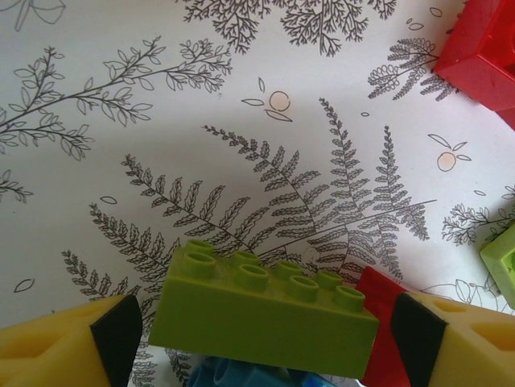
Wedging a spacer between the red brick at (389, 347) and the blue brick at (234, 375), should it be placed just right or left of the blue brick at (234, 375) in the image?
=> right
Project the centers of the red brick at (389, 347) and the blue brick at (234, 375) onto the image's horizontal axis. Which end of the resulting interval, left or right, comes from the blue brick at (234, 375)?
=> left
